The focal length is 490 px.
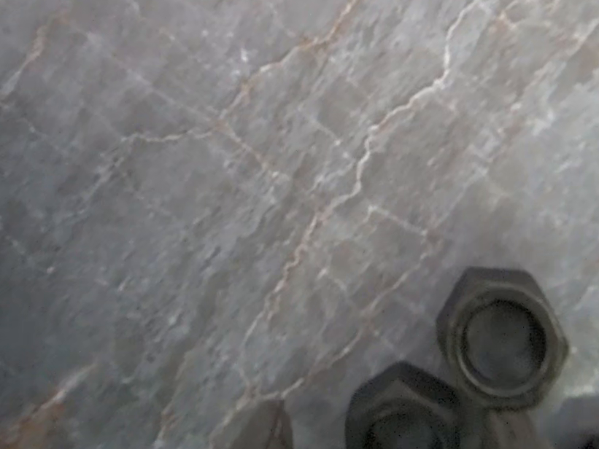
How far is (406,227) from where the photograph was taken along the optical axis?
99 millimetres

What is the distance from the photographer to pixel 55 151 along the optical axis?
117 millimetres

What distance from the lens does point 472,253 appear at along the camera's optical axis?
0.317 feet

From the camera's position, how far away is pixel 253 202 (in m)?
0.107

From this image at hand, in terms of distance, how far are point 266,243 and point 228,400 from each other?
0.032 meters

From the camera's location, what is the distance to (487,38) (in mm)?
90

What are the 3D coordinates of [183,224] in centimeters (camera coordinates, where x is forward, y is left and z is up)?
(11.2, 2.4, 0.1)

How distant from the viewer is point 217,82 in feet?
0.346

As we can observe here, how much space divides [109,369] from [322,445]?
1.92 inches

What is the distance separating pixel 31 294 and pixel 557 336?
0.111m

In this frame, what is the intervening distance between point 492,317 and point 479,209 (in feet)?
0.066

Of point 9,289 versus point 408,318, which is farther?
point 9,289

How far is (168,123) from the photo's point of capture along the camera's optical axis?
0.359 ft

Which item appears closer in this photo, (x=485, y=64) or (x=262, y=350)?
(x=485, y=64)

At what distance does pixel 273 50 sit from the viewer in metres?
0.101

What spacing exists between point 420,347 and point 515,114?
0.158ft

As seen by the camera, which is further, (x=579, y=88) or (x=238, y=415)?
(x=238, y=415)

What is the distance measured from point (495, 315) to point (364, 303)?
2.6 centimetres

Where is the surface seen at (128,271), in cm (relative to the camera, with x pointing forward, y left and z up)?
(11.6, 3.6, -0.8)

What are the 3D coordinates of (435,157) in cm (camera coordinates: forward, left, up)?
(9.6, -2.8, 1.3)

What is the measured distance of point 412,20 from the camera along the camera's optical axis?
93mm
